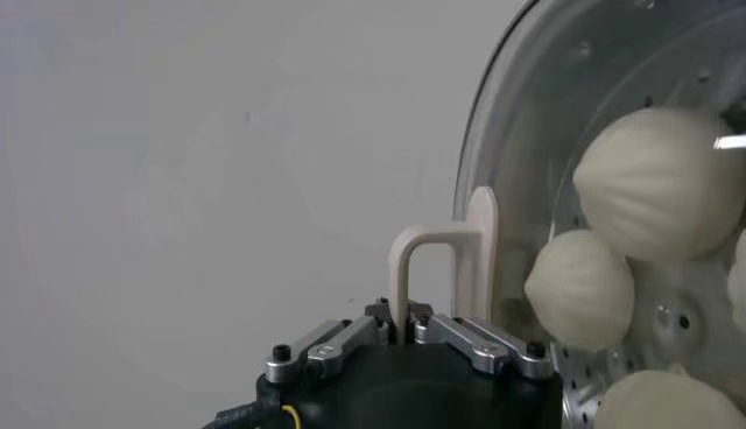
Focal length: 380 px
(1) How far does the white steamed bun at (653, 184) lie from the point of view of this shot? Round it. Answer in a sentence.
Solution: The white steamed bun at (653, 184) appears at a camera distance of 7 inches.
